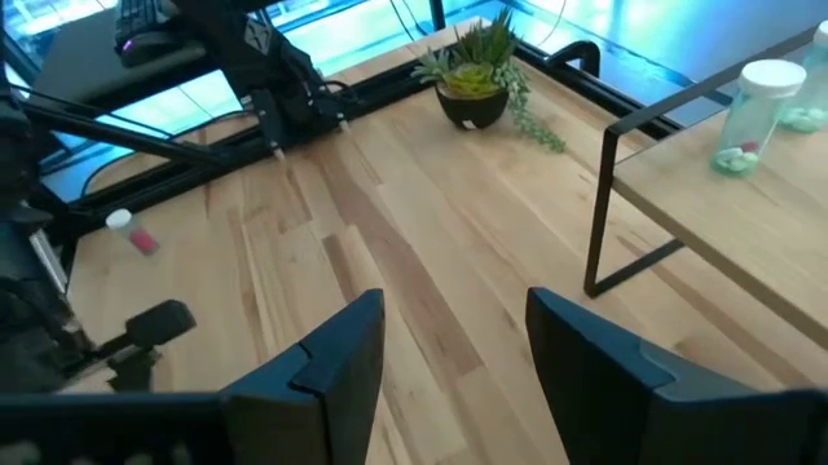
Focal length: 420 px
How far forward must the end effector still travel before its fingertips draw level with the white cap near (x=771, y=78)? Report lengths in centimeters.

That'd be 13.0 centimeters.

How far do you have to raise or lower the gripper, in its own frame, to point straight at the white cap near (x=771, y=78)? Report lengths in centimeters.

Go 5.6 centimeters up.

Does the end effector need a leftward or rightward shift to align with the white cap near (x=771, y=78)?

Hmm, right.

